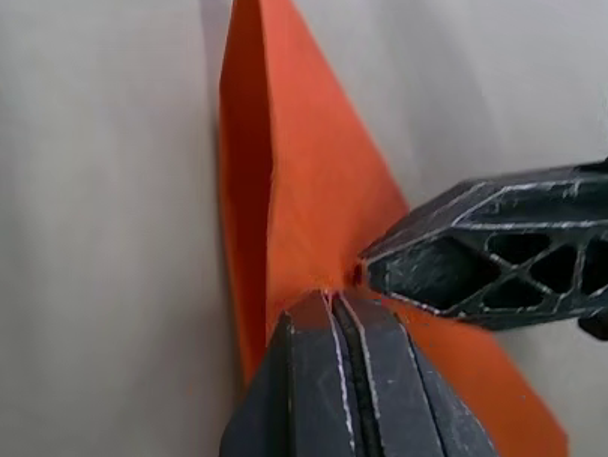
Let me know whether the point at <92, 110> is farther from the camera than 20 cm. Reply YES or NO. NO
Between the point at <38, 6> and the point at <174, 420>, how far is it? Close to 8.5 cm.
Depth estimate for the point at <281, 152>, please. Roughly 10.7 cm from the viewpoint.
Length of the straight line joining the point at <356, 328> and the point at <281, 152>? ~4.2 cm
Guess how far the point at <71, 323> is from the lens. Approximately 9.6 cm.
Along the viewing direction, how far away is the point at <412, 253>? It's 11.0 cm away.
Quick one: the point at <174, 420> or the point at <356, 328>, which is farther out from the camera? The point at <174, 420> is farther.
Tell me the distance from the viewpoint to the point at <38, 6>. About 12.0 cm.
